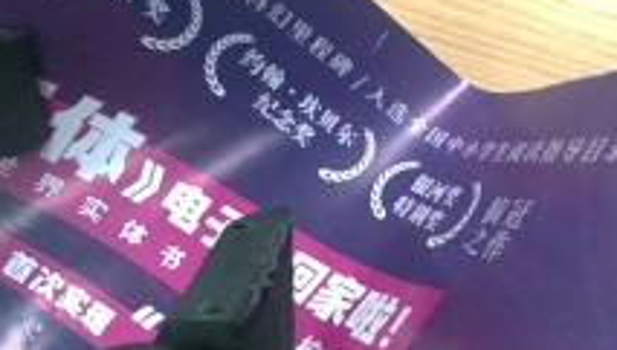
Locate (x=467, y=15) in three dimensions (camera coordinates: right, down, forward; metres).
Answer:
(0.040, -0.040, 0.156)

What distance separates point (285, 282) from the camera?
80 millimetres

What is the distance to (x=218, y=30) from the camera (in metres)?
0.12

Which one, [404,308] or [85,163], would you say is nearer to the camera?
[404,308]

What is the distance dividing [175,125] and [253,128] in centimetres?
1.5

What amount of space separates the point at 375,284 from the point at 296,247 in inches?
0.83

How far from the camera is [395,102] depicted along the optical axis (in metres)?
0.13

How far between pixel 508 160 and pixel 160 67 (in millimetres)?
69

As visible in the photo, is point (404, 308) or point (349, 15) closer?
point (404, 308)

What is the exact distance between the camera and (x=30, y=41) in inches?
4.71

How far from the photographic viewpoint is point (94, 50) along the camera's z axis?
4.86 inches

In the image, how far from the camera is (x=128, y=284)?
0.12 metres

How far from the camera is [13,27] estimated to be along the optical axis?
0.12 m

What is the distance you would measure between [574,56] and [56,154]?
0.360 feet

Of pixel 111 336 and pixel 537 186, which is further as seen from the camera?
pixel 111 336

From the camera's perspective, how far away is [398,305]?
9.8 centimetres

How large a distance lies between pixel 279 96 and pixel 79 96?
0.123 ft

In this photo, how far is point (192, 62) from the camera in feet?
0.41

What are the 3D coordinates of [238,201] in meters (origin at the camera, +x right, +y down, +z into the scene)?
(-0.013, 0.005, 0.127)

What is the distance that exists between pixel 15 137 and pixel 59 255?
0.076 ft

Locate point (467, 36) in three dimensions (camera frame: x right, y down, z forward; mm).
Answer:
(39, -34, 152)
